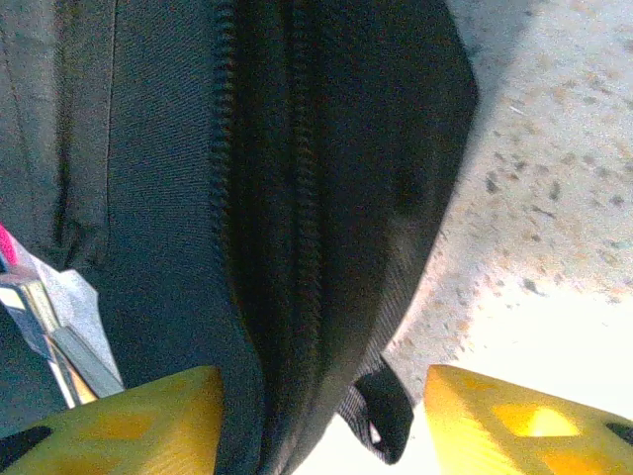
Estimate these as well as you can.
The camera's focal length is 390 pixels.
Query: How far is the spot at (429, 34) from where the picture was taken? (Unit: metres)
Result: 0.095
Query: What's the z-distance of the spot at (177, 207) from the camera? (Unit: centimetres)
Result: 15.0
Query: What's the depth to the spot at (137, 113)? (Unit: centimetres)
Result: 15.7
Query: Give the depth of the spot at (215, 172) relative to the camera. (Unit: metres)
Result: 0.085
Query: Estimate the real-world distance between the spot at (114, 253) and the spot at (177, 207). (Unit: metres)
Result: 0.079
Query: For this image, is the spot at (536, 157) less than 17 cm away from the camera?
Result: yes
